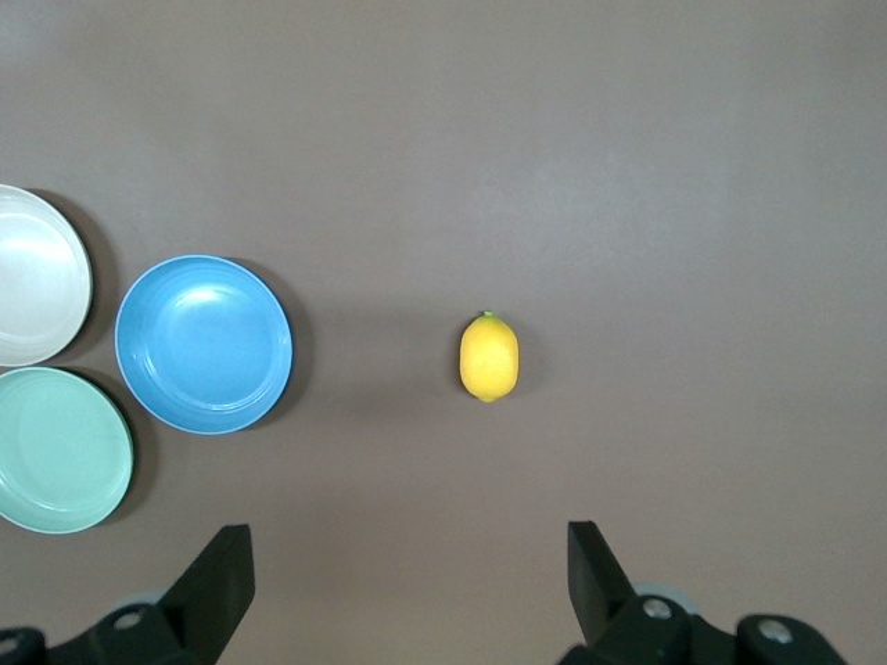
Would you advise leaving a bigger empty area for the lemon at (488, 352) than for the blue plate at (201, 335) on a desk?
No.
If the blue plate at (201, 335) were shoved to the left across the picture, would it head toward the middle or the edge?
The edge.
If a list named the blue plate at (201, 335) as the compact one and the lemon at (488, 352) as the bulky one, would the list contain an error?
Yes.
